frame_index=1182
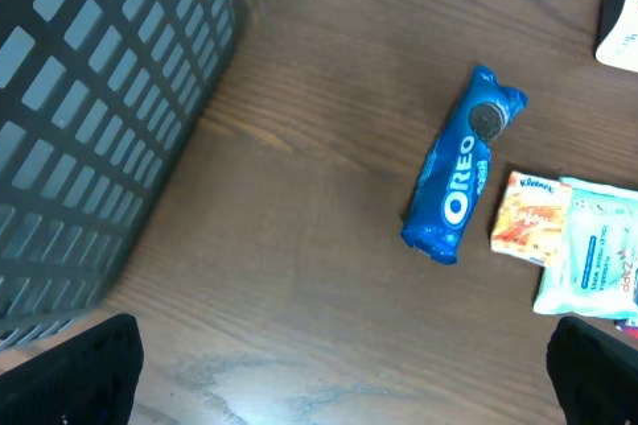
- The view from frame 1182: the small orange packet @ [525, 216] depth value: 14.6 in
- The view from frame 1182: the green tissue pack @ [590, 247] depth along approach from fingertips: 8.9 in
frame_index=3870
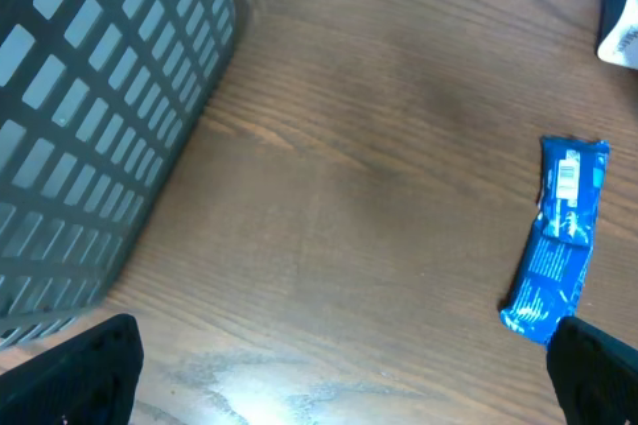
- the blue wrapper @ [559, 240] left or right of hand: right
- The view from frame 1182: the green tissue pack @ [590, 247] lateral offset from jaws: 8.2 in right
